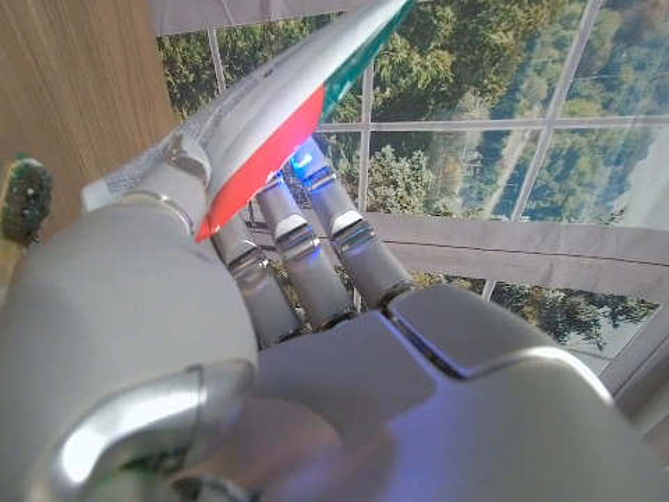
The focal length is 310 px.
(1) So is the point at x=374, y=137 further from the camera than 20 cm, would you say? True or false?
Solution: true
(2) Please estimate how far the point at x=198, y=48 lies from the point at x=409, y=103. Use centimetres. No need to be exact. Number only.
Solution: 28
(3) Which has the larger depth value, the point at x=413, y=138 or the point at x=502, y=62?
Solution: point at x=413, y=138
(4) Camera-to-point at x=639, y=193 range (centimetres)? No need to be exact. Number only.
Solution: 42
